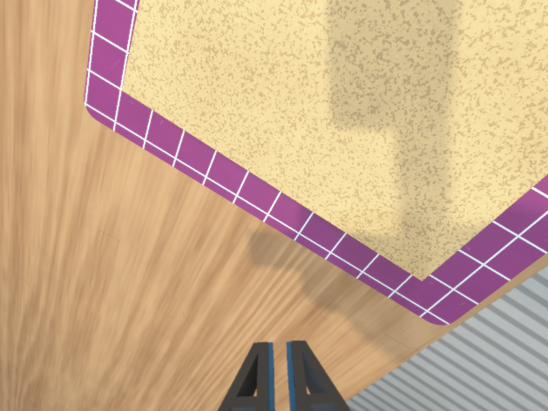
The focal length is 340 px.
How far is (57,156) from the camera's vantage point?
0.870 ft

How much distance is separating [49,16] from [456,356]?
1347 millimetres

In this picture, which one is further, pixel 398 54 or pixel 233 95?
pixel 233 95

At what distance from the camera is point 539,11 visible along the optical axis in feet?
0.329

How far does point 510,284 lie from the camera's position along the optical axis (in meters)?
0.195

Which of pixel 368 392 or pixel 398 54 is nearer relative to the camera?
pixel 398 54

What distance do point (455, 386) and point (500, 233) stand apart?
130.1 centimetres

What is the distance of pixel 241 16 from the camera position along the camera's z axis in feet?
0.418

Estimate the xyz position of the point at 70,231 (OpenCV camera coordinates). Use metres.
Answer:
(-0.184, 0.023, 0.305)

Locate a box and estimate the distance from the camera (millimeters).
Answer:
[362,104], 128 millimeters

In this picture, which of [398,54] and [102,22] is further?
[102,22]

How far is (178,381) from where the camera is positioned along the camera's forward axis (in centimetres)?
37.0

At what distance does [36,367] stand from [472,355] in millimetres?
1205

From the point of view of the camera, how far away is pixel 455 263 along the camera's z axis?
19.9 cm

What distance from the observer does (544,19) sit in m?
0.101

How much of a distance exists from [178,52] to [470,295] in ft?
0.687

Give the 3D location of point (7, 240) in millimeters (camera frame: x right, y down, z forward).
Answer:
(-274, 36, 347)

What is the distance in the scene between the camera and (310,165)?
14.7cm
